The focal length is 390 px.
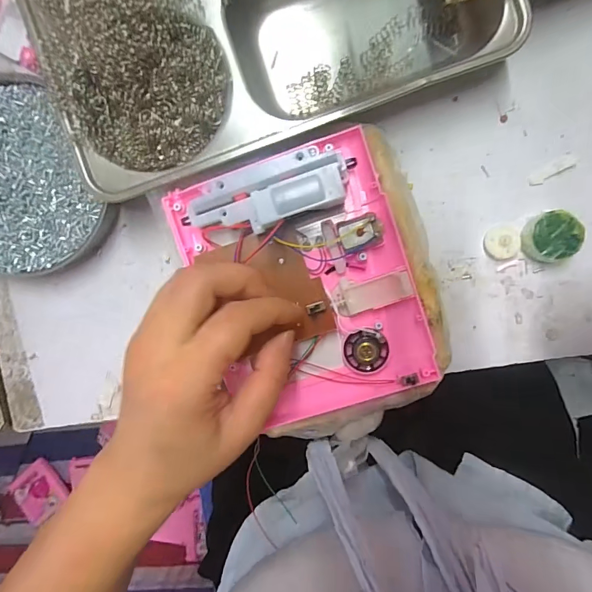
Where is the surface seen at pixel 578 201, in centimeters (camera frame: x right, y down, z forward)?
(19.2, -6.4, 26.8)

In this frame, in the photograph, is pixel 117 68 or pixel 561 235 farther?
pixel 561 235

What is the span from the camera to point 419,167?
278 mm

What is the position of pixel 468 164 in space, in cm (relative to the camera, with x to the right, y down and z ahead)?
(11.9, -9.1, 27.3)

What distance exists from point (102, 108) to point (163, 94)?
1.58 inches

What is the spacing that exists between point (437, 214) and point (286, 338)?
5.75 inches

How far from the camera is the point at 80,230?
28.4 cm

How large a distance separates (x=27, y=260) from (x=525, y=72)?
0.370 metres

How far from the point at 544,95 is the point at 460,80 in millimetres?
57

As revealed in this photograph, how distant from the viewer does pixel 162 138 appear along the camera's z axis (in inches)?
9.79

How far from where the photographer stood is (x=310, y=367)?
26.6 cm

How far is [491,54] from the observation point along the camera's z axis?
22.7cm

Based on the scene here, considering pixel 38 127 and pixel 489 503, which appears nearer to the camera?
pixel 38 127

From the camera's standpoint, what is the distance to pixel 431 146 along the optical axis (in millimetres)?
275

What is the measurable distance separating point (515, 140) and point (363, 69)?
0.375ft

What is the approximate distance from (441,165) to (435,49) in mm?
75

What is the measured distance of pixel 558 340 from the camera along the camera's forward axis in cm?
27.3

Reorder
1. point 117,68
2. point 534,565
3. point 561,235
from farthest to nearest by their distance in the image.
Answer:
point 561,235 → point 117,68 → point 534,565

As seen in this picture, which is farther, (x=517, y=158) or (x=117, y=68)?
(x=517, y=158)

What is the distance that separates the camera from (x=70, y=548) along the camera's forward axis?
0.220 metres

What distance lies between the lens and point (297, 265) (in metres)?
0.254

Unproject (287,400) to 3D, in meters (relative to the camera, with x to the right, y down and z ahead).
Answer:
(-0.006, 0.071, 0.269)

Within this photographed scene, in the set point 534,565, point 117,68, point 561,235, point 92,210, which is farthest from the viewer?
point 92,210
